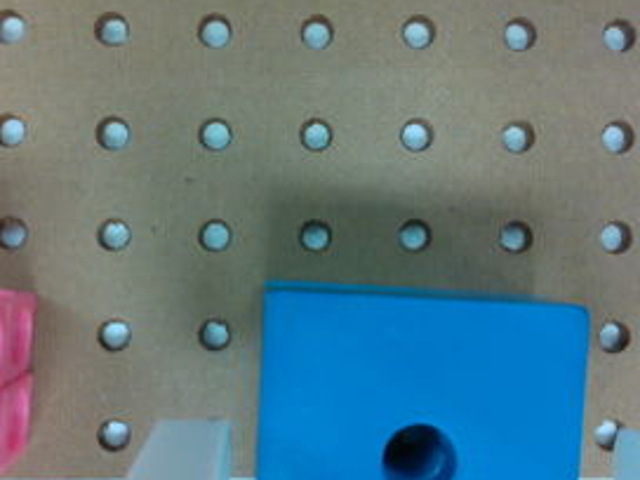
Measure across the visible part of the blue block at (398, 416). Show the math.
Real size ≈ 6.5 cm
Edges: (262, 409), (580, 426)
Size in pixels = √((580 - 262)² + (426 - 409)²) = 318 px
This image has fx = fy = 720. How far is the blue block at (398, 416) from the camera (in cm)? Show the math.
Distance from the camera = focal length · real size / size in pixels = 720 · 6.5 / 318 = 14.7 cm
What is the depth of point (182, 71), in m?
0.176
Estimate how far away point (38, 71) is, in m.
0.176
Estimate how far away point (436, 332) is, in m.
0.148
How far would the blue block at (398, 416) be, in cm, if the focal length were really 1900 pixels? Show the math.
Distance from the camera = focal length · real size / size in pixels = 1900 · 6.5 / 318 = 38.8 cm
